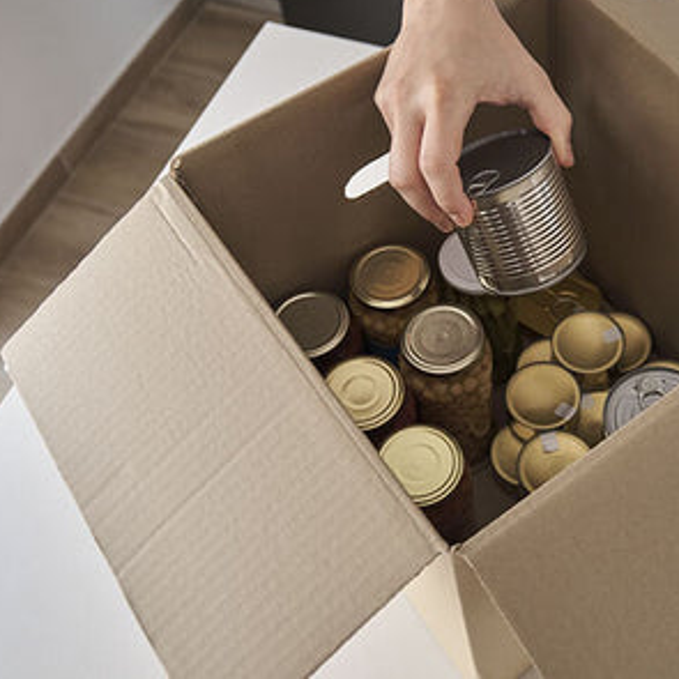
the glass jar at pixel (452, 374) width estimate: 6.4 centimetres
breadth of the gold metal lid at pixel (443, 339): 6.0 centimetres
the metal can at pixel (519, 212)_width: 8.5 centimetres
